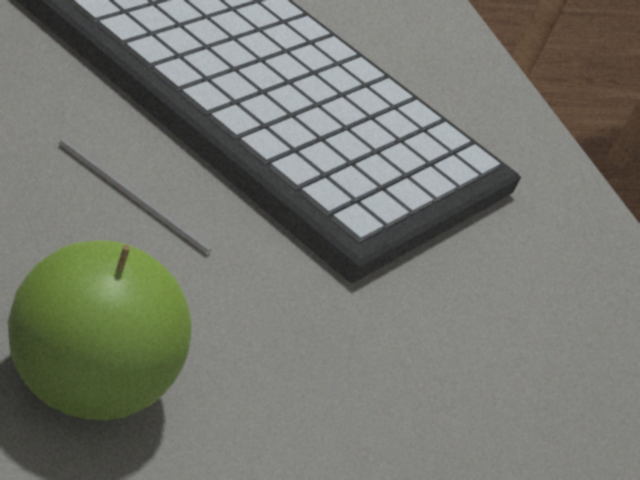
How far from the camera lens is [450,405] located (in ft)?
1.852

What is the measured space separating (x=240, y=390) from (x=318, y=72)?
8.43 inches

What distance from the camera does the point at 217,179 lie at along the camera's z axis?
0.626 m

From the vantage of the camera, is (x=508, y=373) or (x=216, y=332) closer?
(x=216, y=332)

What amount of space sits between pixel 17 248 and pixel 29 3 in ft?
0.553

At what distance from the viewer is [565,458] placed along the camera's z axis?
0.563 metres

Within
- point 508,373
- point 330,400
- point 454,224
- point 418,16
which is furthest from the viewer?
point 418,16

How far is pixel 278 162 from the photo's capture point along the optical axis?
2.037 ft

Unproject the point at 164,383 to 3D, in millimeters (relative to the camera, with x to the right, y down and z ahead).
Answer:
(-53, 49, 480)

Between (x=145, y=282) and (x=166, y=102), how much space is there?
17.8 centimetres

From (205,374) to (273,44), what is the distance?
0.716ft

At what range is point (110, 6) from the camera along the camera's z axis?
0.671 metres

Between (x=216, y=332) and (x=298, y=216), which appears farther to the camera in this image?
(x=298, y=216)

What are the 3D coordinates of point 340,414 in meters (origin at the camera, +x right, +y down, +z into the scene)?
(0.008, 0.067, 0.540)

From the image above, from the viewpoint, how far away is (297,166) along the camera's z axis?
0.623 m

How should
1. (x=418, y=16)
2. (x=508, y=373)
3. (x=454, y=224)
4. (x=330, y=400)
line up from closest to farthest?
(x=330, y=400) < (x=508, y=373) < (x=454, y=224) < (x=418, y=16)

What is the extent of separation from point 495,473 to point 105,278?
0.175 m

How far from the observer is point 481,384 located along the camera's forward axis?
1.903 feet

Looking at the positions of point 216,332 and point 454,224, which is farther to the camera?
point 454,224

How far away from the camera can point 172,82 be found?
0.642 metres

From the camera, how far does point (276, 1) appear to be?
72.6cm

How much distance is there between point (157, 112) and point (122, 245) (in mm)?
163

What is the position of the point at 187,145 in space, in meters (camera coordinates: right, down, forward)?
(-0.060, -0.043, 0.638)
